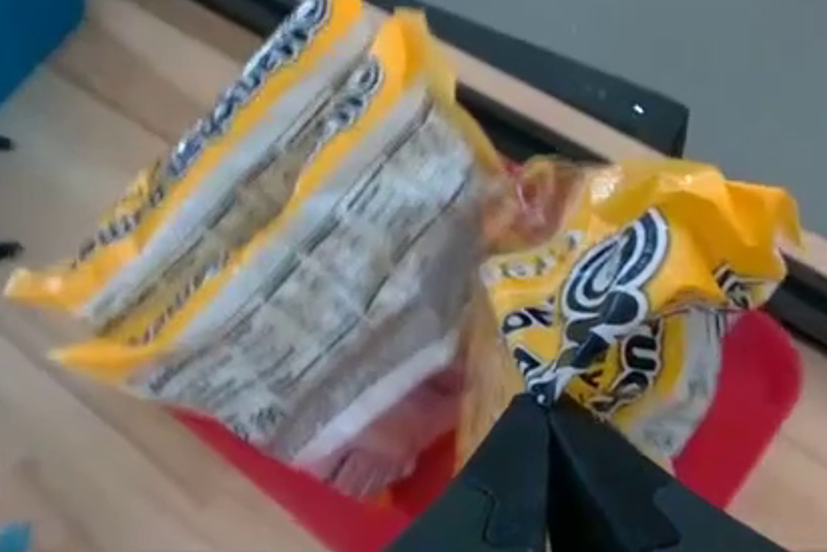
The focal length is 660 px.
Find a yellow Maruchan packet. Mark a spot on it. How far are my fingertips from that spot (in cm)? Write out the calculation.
Where the fingertips would meet: at (550, 417), depth: about 10.9 cm
Yellow Maruchan packet: at (199, 201), depth: about 16.2 cm
Ahead = object depth - fingertip depth = 16.2 - 10.9 = 5.3 cm
Right of the fingertips: about -8.2 cm
Down from the fingertips: about -4.4 cm
Distance = sqrt(ahead^2 + right^2 + down^2) = sqrt(5.3^2 + (-8.2)^2 + (-4.4)^2) = 10.7 cm
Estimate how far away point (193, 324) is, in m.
0.16
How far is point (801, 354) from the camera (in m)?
0.24
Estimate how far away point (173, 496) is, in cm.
26.1
